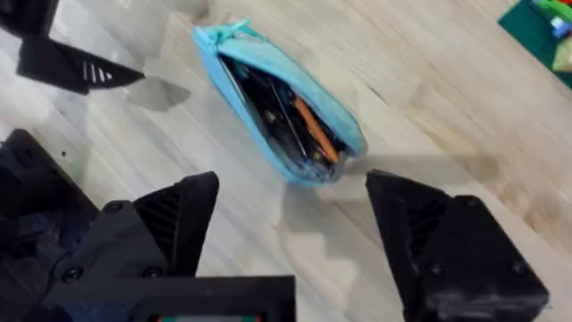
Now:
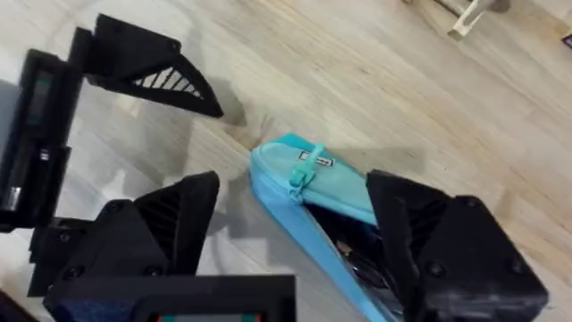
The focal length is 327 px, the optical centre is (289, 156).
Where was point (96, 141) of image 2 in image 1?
[100, 29]
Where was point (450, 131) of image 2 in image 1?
[377, 28]
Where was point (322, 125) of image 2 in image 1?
[269, 21]
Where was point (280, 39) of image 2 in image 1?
out of view
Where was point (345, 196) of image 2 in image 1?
[251, 53]
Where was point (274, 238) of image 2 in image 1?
[222, 112]
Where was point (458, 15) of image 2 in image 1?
out of view
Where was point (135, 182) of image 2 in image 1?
[125, 62]
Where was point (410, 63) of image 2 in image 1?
out of view
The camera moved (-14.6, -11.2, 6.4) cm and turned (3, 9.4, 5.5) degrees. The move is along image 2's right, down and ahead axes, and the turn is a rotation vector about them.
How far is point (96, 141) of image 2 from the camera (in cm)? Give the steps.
In image 1: (100, 29)
Lens distortion: small
Corrected for the turn = (100, 29) rotated by (-3, -9.4, -5.5) degrees = (12, 57)
Parallax in x = 12 − 96 = -84 px
Pixels from centre = 12 − 289 = -277 px
Depth = (focal length × move right − pixels from centre × move ahead) ÷ parallax = (327 × (-14.6) − (-277) × 6.4) ÷ (-84) = (-4774.2 − (-1772.8)) ÷ (-84) = -3001.4 ÷ (-84) = 35.7 cm
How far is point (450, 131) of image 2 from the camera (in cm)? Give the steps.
In image 1: (377, 28)
Lens distortion: small
Corrected for the turn = (377, 28) rotated by (-3, -9.4, -5.5) degrees = (309, 46)
Parallax in x = 309 − 450 = -141 px
Pixels from centre = 309 − 289 = 20 px
Depth = (focal length × move right − pixels from centre × move ahead) ÷ parallax = (327 × (-14.6) − 20 × 6.4) ÷ (-141) = (-4774.2 − 128) ÷ (-141) = -4902.2 ÷ (-141) = 34.8 cm
